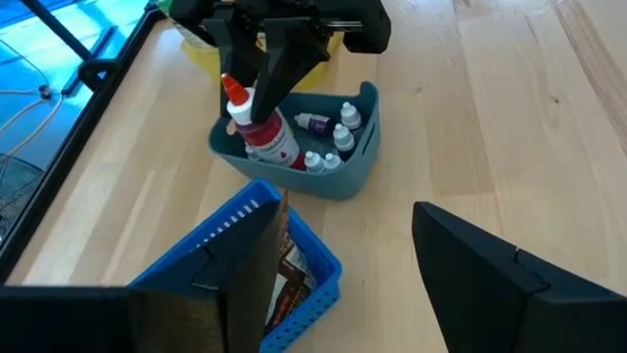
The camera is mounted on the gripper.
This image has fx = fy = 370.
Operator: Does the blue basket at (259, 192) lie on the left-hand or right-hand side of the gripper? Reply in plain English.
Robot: Hmm, left.
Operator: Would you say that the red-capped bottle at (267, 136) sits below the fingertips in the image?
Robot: No.
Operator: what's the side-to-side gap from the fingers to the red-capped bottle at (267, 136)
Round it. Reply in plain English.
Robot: Close to 5 cm left.
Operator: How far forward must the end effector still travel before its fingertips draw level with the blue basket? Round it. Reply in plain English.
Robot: Close to 18 cm.
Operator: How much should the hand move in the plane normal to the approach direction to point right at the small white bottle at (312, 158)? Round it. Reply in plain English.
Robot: You'd move 1 cm left and 6 cm down.
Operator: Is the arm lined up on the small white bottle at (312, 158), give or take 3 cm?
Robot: no
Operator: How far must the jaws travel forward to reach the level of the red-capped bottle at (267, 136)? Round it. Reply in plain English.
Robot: It's 19 cm.
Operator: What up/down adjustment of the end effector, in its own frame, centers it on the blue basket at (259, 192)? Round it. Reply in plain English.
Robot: The gripper should go 8 cm down.
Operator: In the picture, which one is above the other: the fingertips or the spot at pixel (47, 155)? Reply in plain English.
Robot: The spot at pixel (47, 155) appears above the fingertips in the picture.
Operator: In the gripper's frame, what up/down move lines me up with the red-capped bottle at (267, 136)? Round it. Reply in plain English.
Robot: It's 3 cm down.
